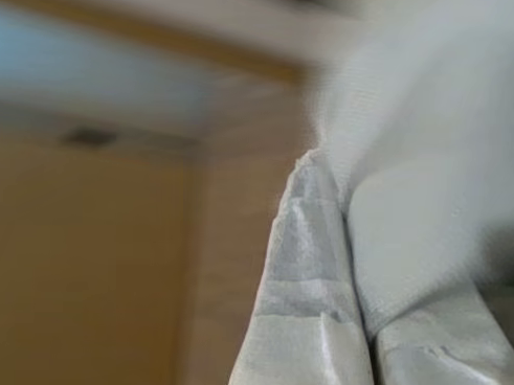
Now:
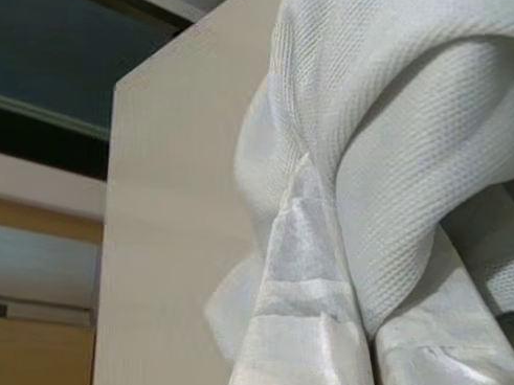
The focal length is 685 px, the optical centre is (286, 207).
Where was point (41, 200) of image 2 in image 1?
[179, 17]
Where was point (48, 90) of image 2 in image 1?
out of view
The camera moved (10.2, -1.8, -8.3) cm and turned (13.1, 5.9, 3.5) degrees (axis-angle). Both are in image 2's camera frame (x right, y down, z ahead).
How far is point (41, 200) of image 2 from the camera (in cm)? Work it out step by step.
Match in image 1: (179, 17)
Lens distortion: small
Corrected for the turn = (179, 17) rotated by (-13.1, -5.9, -3.5) degrees = (104, 185)
Shift in x = 104 - 41 = 63 px
Pixels from centre = 104 - 286 = -182 px
Depth = (focal length * move right - pixels from centre * move ahead) / shift = (685 * 10.2 - (-182) * (-8.3)) / 63 = (6987 - 1510.6) / 63 = 5476.4 / 63 = 86.9 cm
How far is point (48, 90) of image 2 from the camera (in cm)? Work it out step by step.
Match in image 1: out of view, so can't triangulate
Depth: about 66.1 cm
